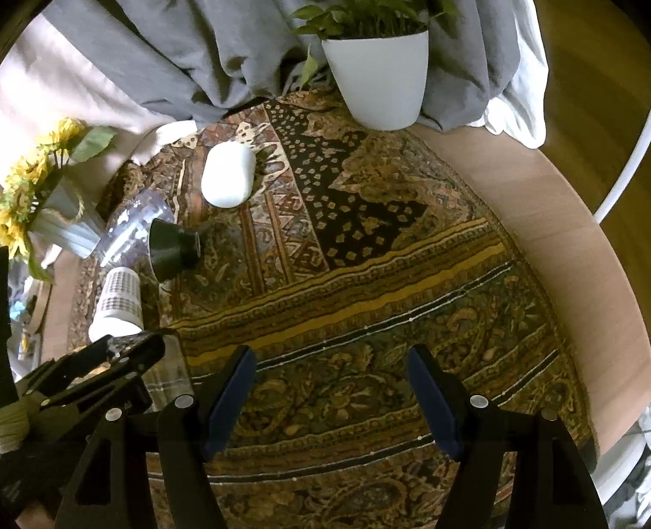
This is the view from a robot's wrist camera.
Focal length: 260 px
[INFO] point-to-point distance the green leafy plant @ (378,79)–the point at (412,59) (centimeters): 5.3
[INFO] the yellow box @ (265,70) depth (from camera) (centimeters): Not in the image
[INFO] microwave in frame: False
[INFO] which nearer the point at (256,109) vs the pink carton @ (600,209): Pink carton not found
